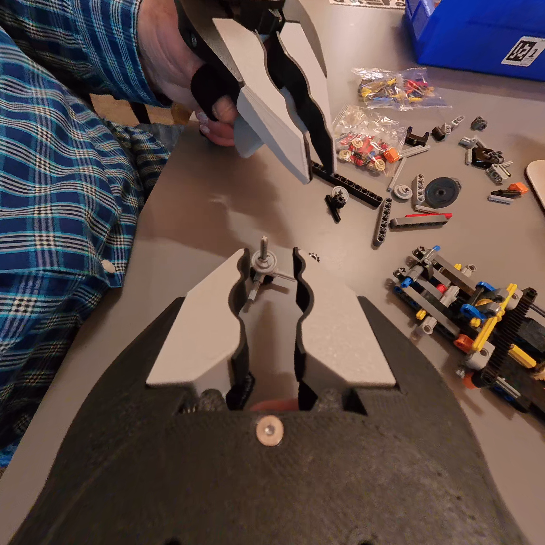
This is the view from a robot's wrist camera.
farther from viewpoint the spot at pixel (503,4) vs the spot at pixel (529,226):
spot at pixel (503,4)
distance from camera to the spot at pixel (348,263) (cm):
20
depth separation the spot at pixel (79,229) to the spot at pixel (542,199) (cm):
12
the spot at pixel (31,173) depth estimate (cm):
13
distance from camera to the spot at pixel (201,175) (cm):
23
